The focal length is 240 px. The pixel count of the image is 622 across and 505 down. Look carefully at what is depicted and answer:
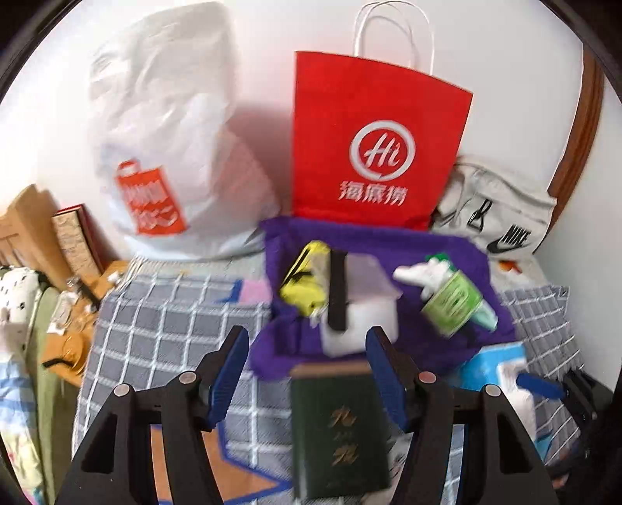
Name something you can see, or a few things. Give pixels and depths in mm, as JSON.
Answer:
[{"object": "dark green book", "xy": [340, 427], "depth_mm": 157}, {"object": "checked bedcover", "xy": [163, 330], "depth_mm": 253}, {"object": "purple towel", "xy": [446, 241], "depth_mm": 357}]

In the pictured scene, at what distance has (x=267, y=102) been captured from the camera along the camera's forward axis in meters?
0.30

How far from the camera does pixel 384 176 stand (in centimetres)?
29.2

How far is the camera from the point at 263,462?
6.87 inches

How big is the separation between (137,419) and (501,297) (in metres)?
0.49

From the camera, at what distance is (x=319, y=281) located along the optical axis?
0.27 m

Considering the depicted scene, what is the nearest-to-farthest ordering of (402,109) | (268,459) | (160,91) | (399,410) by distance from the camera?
1. (399,410)
2. (160,91)
3. (268,459)
4. (402,109)

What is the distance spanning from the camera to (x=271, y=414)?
0.683ft

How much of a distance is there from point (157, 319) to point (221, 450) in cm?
18.0

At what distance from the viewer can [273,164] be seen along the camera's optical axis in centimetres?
37.7

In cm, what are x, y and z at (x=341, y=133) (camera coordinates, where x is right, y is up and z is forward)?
(4.1, 16.2, 24.9)

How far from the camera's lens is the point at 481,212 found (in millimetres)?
327

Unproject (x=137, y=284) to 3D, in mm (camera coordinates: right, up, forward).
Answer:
(-246, -21, 284)

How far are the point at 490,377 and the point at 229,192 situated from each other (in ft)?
1.16

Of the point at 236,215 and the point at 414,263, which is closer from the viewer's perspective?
the point at 236,215

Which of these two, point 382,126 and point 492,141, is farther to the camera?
point 492,141

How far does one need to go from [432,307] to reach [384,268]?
97mm

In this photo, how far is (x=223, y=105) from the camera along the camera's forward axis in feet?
0.56
